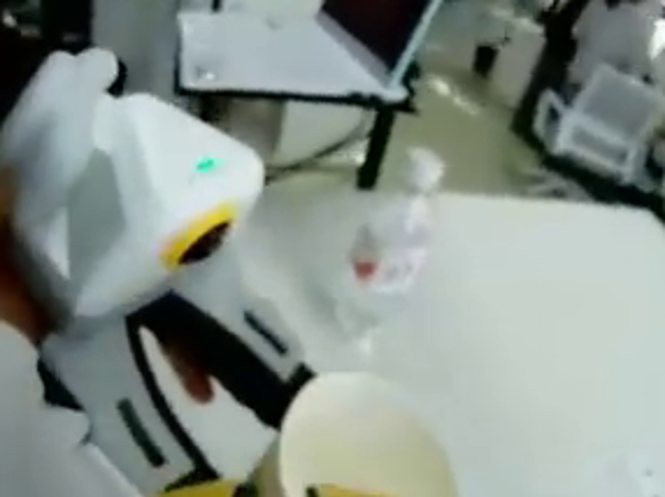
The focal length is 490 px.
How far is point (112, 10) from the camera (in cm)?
155.2
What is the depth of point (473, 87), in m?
3.999
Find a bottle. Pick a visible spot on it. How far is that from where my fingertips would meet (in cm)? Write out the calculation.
Where the fingertips would meet: at (307, 469), depth ≈ 12.8 cm
Bottle: at (391, 247), depth ≈ 37.4 cm
Ahead = object depth - fingertip depth = 37.4 - 12.8 = 24.6 cm
Right of the fingertips ≈ 8.6 cm
Down from the fingertips ≈ -7.2 cm
Straight-line distance = √(ahead² + right² + down²) = √(24.6² + 8.6² + (-7.2)²) = 27.0 cm
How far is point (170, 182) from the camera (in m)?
0.129
